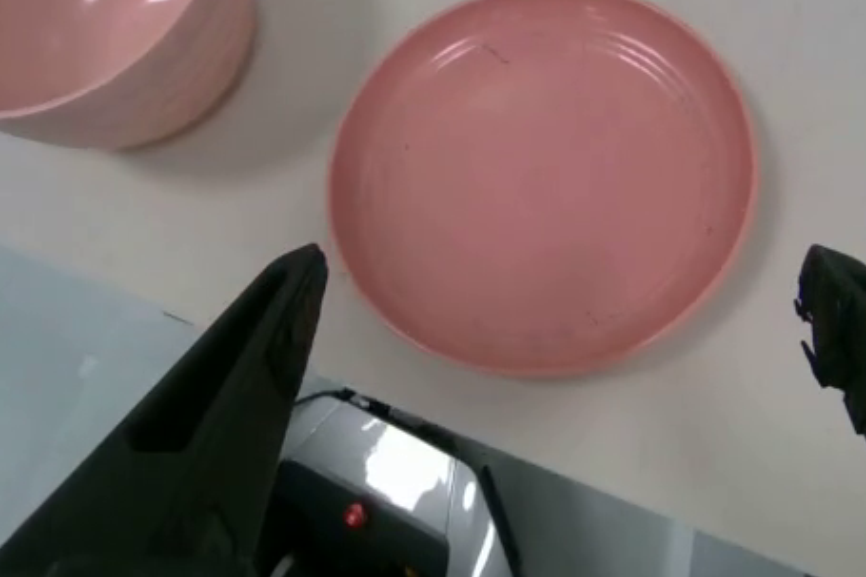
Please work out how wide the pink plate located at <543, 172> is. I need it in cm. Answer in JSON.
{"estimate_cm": 17.2}
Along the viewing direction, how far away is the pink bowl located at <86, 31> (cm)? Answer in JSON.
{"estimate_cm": 31.9}
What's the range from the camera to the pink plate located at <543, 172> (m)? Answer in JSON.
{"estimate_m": 0.258}
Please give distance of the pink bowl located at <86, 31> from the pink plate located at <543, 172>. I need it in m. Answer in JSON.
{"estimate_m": 0.257}
